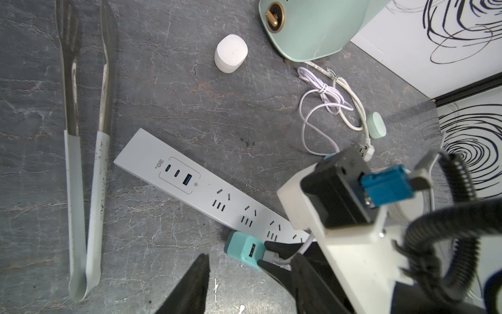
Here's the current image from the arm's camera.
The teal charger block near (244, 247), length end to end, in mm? 47mm
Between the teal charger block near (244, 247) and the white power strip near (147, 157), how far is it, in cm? 14cm
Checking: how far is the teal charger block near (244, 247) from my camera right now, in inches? 8in
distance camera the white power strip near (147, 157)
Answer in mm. 190mm
